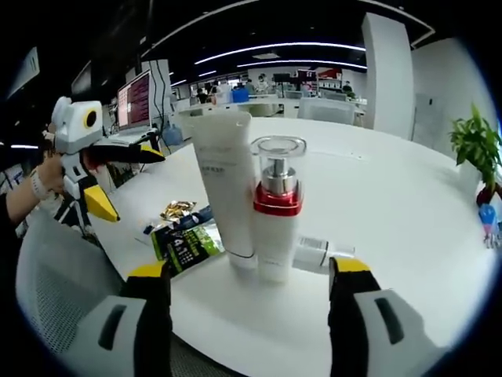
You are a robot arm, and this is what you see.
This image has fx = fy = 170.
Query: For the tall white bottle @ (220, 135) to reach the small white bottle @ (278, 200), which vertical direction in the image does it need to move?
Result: Down
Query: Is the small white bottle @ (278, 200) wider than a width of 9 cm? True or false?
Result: False
